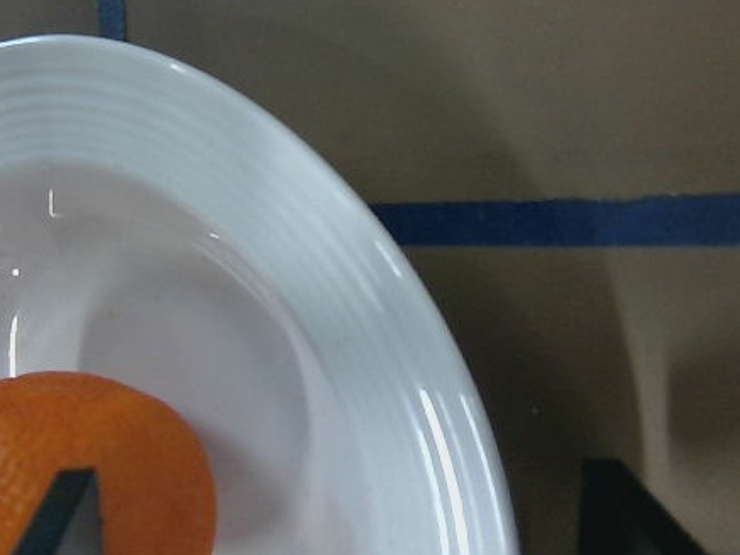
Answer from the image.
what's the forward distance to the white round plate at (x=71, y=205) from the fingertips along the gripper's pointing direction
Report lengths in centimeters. 5.1 centimeters
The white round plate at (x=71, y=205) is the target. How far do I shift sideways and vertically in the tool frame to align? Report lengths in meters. left by 0.065 meters, then up by 0.050 meters
